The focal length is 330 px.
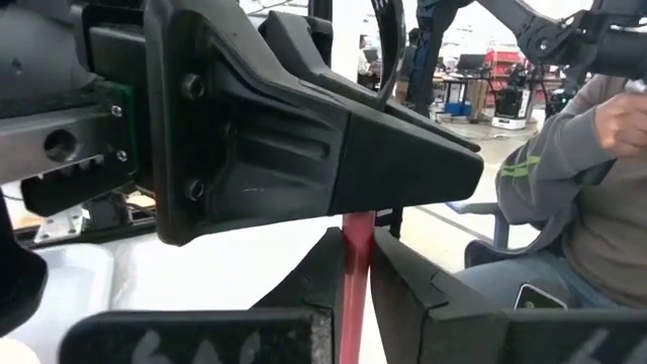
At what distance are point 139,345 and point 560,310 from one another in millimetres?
47

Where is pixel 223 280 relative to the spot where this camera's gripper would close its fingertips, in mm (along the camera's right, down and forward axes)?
(-138, 100, 297)

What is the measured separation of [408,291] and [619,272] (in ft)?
2.047

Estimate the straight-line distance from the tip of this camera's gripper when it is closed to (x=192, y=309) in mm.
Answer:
335

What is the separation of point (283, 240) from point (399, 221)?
1.235ft

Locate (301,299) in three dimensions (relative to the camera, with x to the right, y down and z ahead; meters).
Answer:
(-0.005, 0.022, 0.061)

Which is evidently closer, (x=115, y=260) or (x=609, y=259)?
(x=115, y=260)

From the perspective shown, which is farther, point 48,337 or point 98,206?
point 98,206

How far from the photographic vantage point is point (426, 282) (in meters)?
0.068

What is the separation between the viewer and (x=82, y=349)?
36 millimetres

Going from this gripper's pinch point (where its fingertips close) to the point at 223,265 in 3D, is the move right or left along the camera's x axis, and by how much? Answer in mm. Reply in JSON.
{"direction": "left", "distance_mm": 147}

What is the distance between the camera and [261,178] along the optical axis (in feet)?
0.292

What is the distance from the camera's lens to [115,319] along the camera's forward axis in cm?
3.5

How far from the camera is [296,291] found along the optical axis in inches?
2.54

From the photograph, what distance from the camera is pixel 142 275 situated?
40.8 cm

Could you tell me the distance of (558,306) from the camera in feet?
0.874

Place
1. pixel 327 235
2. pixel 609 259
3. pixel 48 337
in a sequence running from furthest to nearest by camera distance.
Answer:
pixel 609 259, pixel 48 337, pixel 327 235

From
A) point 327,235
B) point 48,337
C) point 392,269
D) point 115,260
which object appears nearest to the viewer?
point 392,269

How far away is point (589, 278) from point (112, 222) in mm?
760

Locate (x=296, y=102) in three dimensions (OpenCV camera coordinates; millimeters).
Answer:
(-8, -22, 85)

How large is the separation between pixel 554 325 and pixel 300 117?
0.226 feet

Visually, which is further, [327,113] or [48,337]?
[48,337]

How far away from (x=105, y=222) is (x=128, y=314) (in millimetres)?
543

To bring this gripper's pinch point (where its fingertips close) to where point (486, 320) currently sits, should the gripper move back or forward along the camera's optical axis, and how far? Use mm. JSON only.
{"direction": "back", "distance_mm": 68}

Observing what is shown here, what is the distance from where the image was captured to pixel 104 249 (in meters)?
0.423

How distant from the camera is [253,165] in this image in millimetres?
88

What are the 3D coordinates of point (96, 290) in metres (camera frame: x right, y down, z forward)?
(-0.261, 0.120, 0.368)
